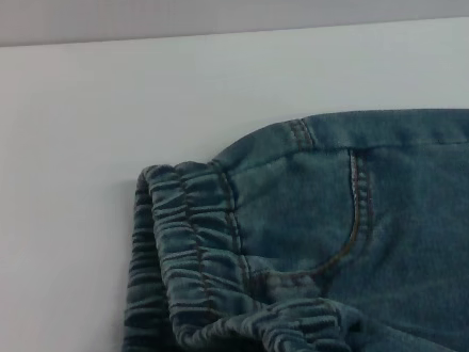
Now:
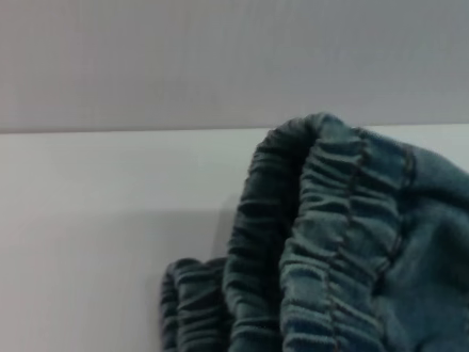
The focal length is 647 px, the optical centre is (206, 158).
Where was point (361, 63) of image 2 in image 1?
out of view
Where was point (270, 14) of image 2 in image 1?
out of view
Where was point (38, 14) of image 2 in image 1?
out of view
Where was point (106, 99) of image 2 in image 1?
[111, 3]
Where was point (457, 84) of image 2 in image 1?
out of view
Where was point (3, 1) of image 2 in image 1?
out of view
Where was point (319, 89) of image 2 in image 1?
out of view
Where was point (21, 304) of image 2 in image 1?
[56, 165]
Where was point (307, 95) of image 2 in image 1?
out of view
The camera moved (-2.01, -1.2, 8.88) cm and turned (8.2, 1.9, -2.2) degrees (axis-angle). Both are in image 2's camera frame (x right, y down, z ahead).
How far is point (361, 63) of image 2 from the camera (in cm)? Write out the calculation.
Match in image 1: out of view, so can't triangulate
Depth by eye: about 38.2 cm
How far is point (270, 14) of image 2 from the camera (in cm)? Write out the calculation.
Match in image 1: out of view, so can't triangulate
Depth by eye: about 34.7 cm
